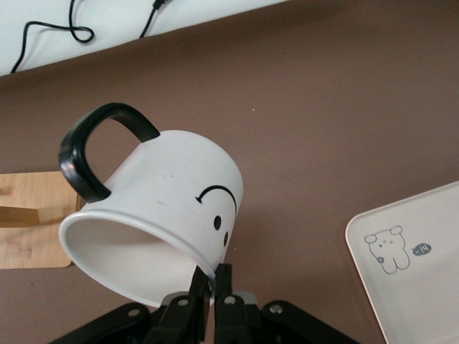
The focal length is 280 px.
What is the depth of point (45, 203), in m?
0.47
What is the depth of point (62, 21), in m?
0.55
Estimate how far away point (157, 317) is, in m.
0.11
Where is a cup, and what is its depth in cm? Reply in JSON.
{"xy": [160, 220], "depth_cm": 12.8}
